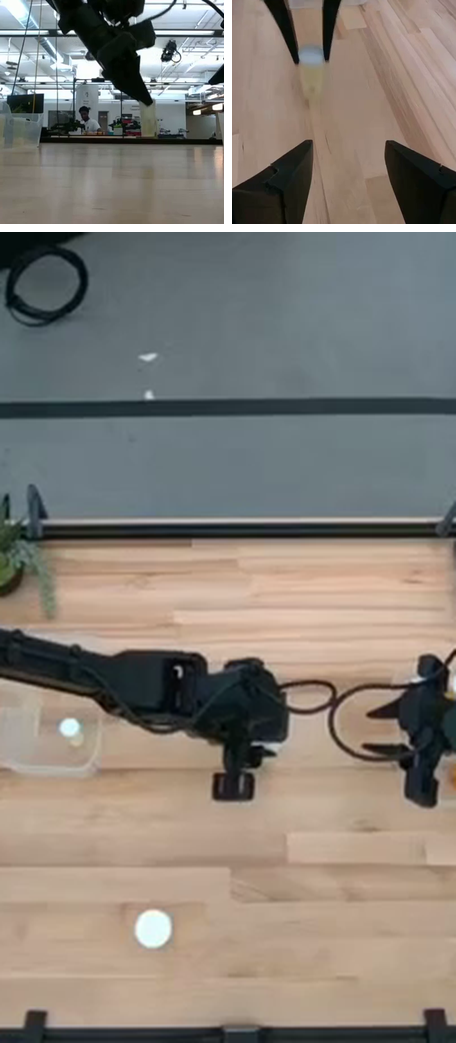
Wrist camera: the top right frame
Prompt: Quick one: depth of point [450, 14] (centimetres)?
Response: 43.3 cm or so.

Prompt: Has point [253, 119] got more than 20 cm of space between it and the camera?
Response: Yep

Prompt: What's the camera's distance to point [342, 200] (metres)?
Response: About 0.216 m.

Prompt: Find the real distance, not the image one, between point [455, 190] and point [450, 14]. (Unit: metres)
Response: Approximately 0.476 m.

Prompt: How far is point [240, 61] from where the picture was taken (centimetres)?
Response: Approximately 31.6 cm.

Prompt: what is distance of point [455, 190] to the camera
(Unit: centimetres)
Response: Point [455, 190] sits about 6.0 cm away.

